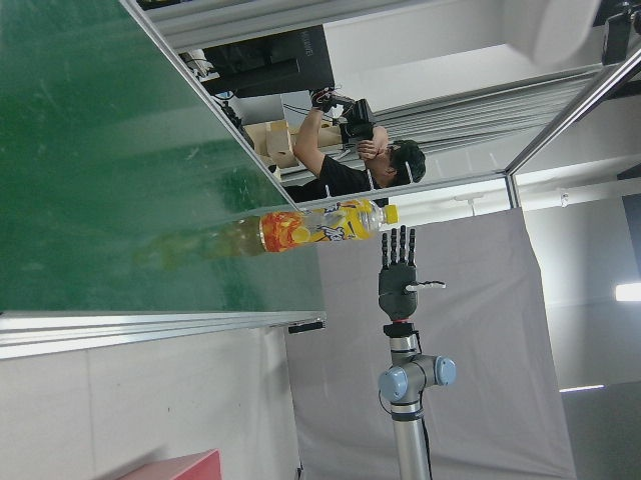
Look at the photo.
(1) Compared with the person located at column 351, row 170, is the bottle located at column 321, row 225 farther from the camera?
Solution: nope
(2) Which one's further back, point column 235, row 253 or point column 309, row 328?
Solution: point column 309, row 328
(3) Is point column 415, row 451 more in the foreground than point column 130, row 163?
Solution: nope
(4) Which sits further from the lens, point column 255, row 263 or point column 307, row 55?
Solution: point column 307, row 55
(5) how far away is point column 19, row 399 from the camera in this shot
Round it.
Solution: approximately 47cm
